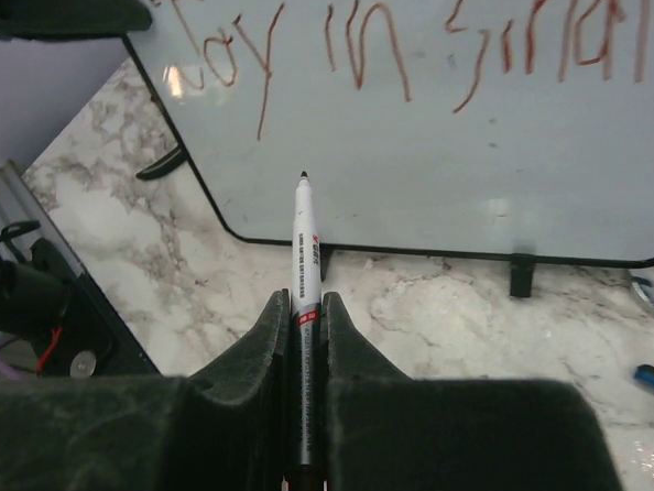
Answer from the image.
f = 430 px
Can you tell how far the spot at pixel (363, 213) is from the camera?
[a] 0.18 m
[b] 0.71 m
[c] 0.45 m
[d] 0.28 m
d

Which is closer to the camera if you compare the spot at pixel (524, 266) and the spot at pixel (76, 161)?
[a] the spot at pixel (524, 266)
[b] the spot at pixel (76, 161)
a

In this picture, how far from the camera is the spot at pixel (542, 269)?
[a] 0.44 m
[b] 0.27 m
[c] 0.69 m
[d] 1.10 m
b

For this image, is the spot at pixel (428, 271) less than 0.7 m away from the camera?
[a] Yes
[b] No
a

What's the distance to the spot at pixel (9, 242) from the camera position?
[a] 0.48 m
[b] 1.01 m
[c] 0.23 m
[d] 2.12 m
a

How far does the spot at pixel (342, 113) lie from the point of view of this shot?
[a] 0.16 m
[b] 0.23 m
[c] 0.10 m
b

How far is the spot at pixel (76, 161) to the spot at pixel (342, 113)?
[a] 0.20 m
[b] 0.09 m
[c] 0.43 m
c

